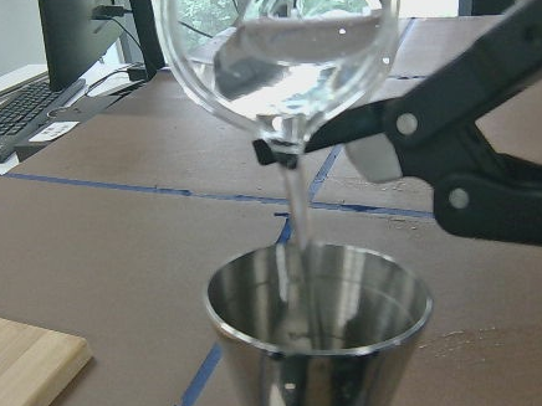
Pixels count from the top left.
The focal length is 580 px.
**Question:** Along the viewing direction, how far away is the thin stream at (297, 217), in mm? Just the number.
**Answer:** 170

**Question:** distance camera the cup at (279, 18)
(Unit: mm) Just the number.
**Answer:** 128

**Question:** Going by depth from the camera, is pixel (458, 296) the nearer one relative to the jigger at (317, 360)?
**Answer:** No.

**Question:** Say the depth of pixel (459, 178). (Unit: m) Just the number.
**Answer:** 0.130

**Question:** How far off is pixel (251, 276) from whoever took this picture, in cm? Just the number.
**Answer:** 15.9

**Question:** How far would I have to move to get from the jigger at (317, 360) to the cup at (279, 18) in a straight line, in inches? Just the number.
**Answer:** 3.0

